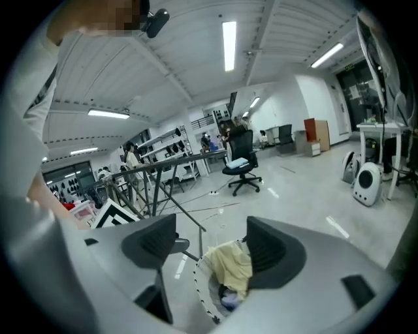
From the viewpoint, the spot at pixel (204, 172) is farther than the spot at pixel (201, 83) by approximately 4.0 feet.
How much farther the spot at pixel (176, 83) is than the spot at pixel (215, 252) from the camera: 5.1 feet.
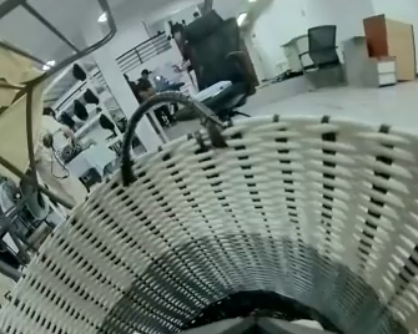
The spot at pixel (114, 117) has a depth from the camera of 9.8 feet.
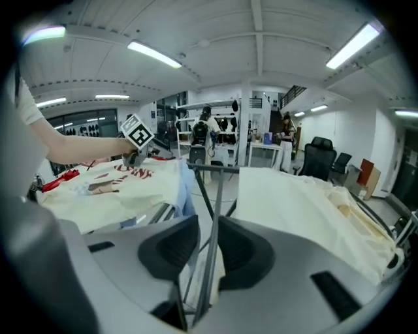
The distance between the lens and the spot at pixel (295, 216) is 0.5 feet.
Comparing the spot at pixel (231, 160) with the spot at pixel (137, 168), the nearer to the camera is the spot at pixel (137, 168).
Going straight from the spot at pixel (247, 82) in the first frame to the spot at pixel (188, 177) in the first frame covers 12.5 feet.
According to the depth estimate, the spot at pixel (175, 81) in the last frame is 8.8 feet from the camera.
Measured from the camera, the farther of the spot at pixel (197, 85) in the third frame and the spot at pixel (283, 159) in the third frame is the spot at pixel (197, 85) in the third frame.
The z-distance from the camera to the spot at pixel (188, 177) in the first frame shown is 10.6 feet.
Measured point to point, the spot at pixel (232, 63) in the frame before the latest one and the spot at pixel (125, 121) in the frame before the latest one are 7.7 feet apart.
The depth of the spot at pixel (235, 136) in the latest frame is 8.1 feet.
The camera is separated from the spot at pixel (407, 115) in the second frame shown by 3.2 feet.
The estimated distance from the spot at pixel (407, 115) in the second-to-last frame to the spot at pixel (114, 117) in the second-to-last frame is 11.5 feet.
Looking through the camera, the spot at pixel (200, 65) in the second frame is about 5.5 feet away.
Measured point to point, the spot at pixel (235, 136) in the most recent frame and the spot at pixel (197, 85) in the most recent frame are 7.8 feet apart.
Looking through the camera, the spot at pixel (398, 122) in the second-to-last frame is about 3.0 feet away.
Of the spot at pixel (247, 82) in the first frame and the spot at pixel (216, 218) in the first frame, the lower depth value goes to the spot at pixel (216, 218) in the first frame.
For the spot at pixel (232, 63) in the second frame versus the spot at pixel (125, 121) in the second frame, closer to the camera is the spot at pixel (232, 63) in the second frame.
